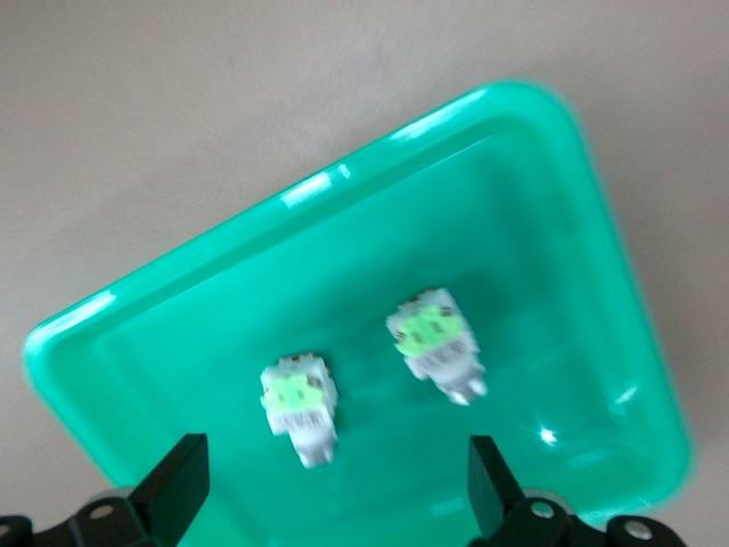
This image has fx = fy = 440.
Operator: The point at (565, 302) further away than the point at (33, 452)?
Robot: No
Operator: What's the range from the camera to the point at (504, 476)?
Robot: 12.1 cm
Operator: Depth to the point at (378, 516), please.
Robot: 31.2 cm
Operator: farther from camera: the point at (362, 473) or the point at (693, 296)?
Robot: The point at (362, 473)
